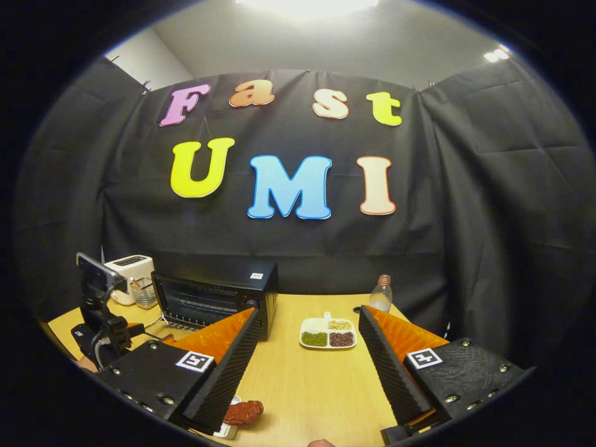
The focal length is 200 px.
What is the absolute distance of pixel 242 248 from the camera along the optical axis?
32.90 inches

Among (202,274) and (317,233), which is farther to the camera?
(317,233)

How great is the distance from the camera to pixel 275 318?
1.901ft

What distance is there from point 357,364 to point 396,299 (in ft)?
1.753

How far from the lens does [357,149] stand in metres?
0.817

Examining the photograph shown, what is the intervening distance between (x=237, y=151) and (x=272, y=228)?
433 mm

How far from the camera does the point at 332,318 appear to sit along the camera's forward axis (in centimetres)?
57.5

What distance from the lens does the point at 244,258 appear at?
2.743ft

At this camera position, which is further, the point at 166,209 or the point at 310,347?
the point at 166,209

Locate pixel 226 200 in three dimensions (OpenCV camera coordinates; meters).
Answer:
(-0.313, -0.117, 0.836)

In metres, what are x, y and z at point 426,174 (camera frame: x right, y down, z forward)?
(0.632, -0.279, 0.812)

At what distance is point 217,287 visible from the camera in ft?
1.398

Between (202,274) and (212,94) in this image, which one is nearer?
(202,274)

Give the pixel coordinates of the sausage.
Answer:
[244, 412]

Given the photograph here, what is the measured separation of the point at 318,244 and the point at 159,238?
2.578 feet

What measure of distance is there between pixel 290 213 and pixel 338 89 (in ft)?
2.661

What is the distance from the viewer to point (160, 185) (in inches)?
32.49

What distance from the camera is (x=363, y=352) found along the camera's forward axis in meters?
0.384
